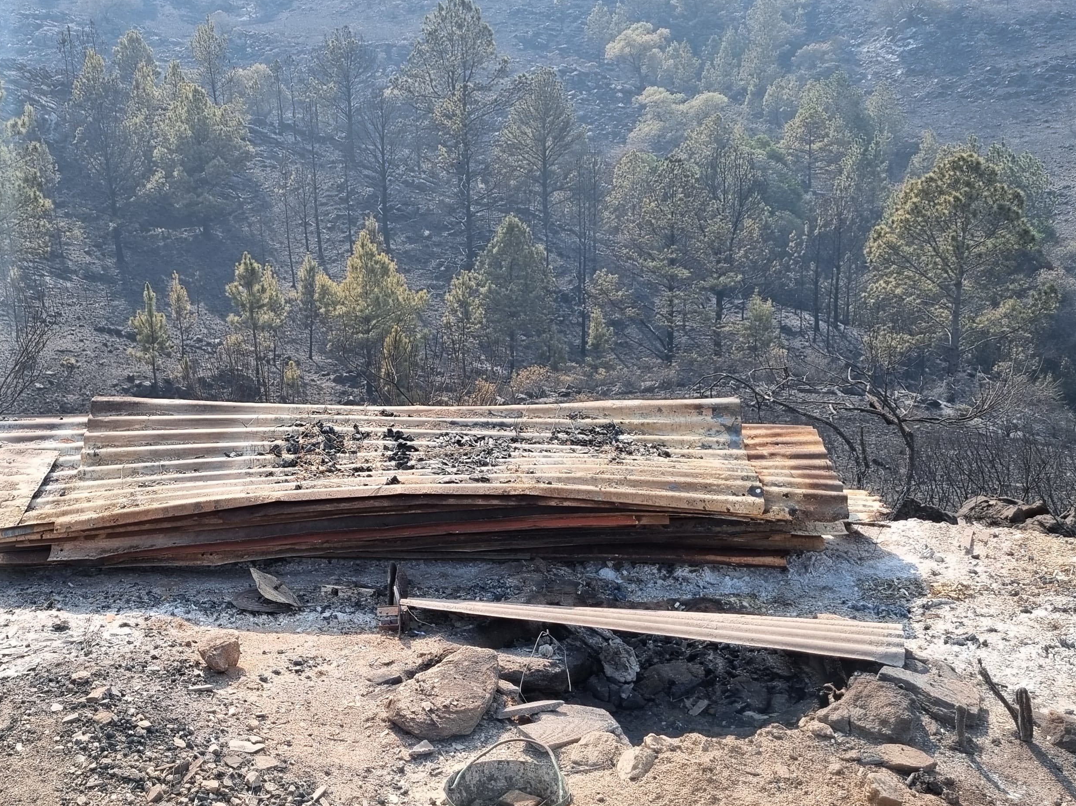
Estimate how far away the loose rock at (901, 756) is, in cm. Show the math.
Endpoints: (860, 751), (935, 768)
True size ≈ 38.1 cm
Apparent size = √((935 − 860)² + (768 − 751)²) = 77 px
Focal length ≈ 1000 px
Distance = focal length × true size / apparent size = 1000 × 38.1 / 77 = 494.8 cm
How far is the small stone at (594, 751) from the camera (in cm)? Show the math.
Endpoints: (564, 751), (625, 744)
True size ≈ 31.2 cm
Apparent size = √((625 − 564)² + (751 − 744)²) = 61 px
Distance = focal length × true size / apparent size = 1000 × 31.2 / 61 = 511.5 cm
